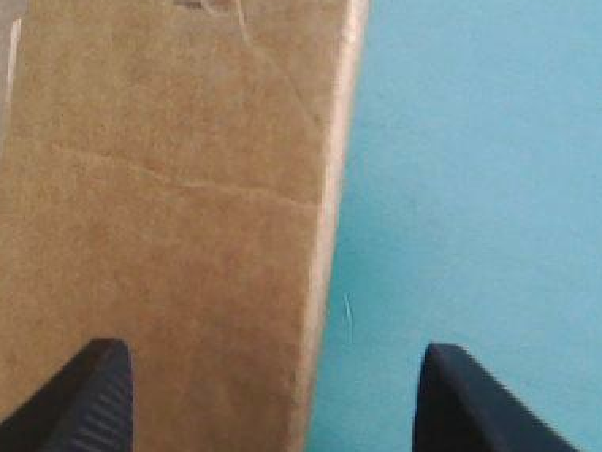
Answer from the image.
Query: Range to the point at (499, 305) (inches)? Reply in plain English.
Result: Along the camera's viewing axis, the point at (499, 305) is 9.5 in out.
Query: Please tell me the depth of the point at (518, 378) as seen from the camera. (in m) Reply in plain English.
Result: The z-distance from the camera to the point at (518, 378) is 0.243 m.
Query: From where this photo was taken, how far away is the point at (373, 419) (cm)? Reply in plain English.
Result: The range from the camera to the point at (373, 419) is 24.3 cm.
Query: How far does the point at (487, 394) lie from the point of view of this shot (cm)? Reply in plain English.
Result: The range from the camera to the point at (487, 394) is 10.3 cm.
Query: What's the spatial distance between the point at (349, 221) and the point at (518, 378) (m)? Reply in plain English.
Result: The estimated distance from the point at (518, 378) to the point at (349, 221) is 0.070 m.
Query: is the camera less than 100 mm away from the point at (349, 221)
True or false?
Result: false
